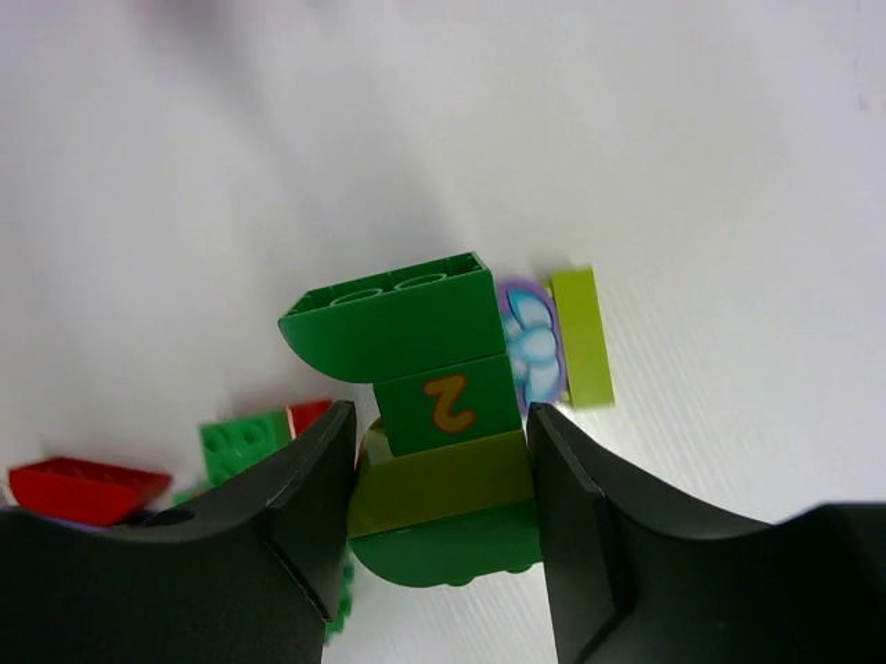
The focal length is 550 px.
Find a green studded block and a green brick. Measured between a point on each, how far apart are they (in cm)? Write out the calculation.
Green studded block: at (407, 321), depth ≈ 11.8 cm
Green brick: at (463, 401), depth ≈ 12.4 cm
Offset across the image ≈ 2.2 cm
Depth offset = 12.4 - 11.8 = 0.6 cm
Straight-line distance = √(offset across the image² + depth offset²) = √(2.2² + 0.6²) = 2.3 cm
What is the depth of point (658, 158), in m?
0.275
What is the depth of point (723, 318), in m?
0.271
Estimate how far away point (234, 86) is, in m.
0.284
